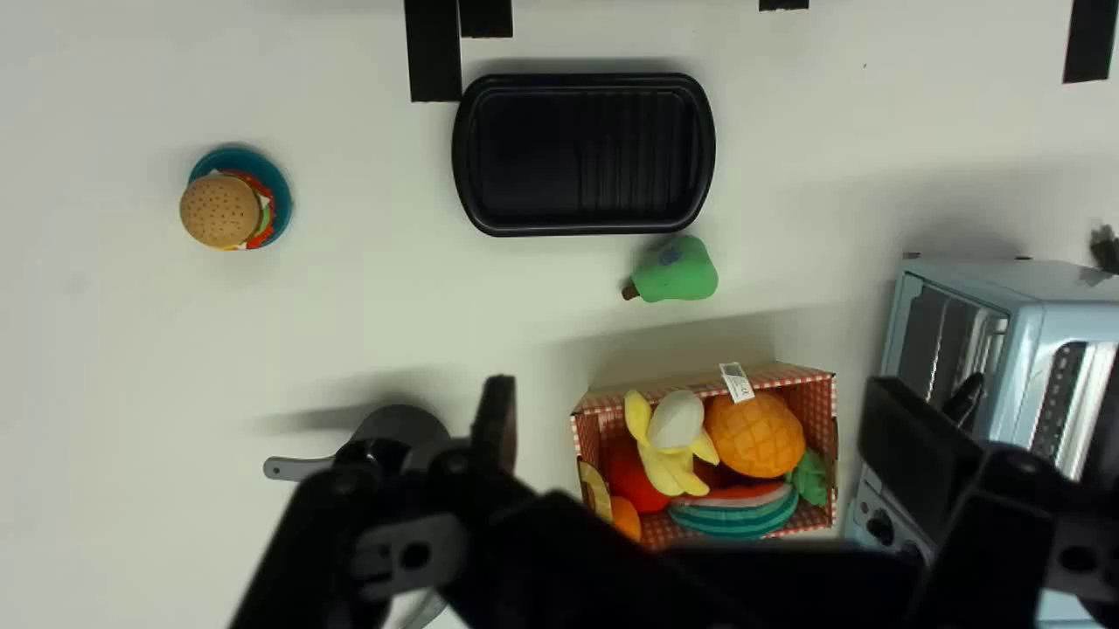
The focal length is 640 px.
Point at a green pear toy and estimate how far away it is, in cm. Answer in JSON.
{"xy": [677, 271], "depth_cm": 63.9}
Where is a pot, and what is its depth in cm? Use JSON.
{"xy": [400, 425], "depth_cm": 65.6}
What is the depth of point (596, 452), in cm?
69.8
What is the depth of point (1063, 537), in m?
0.11
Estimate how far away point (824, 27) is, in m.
0.64
